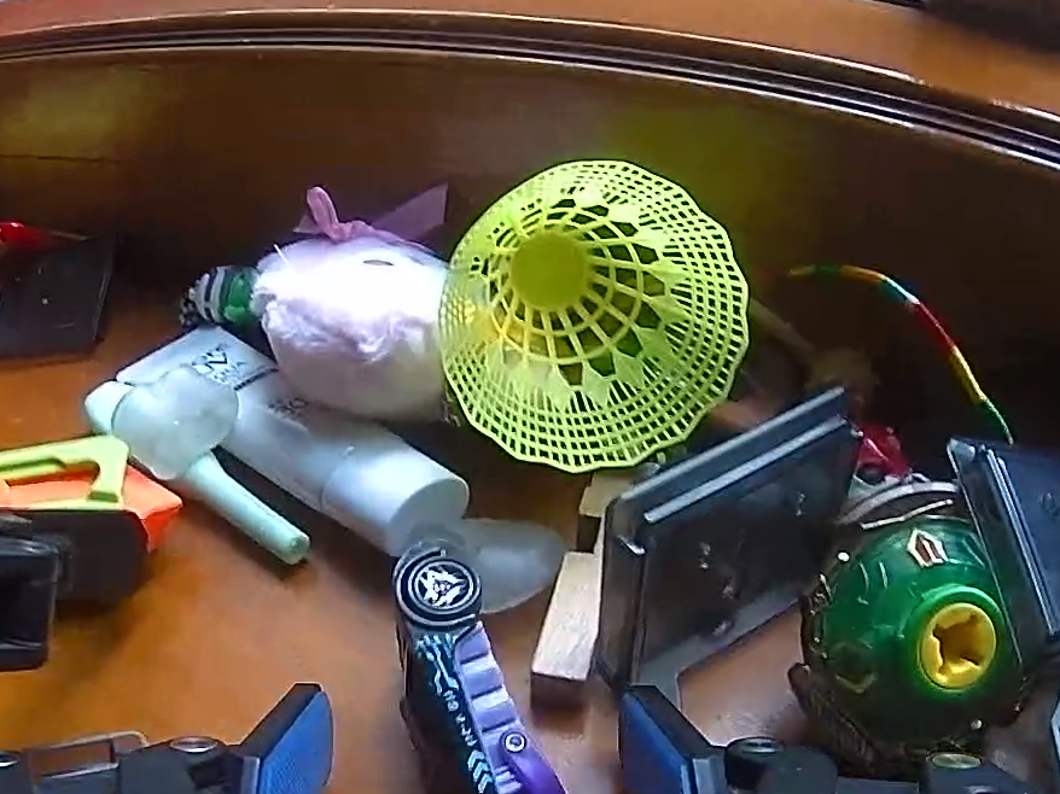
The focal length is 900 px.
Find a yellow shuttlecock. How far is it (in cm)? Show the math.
Location: (590, 304)
Edge pixels: (480, 430), (700, 210)
Apparent size = √((700 - 480)² + (430 - 210)²) = 311 px
Real size ≈ 6.3 cm
Depth = focal length × real size / apparent size = 900 × 6.3 / 311 = 18.2 cm
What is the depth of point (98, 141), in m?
0.306
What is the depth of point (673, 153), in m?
0.205
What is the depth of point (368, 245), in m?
0.230
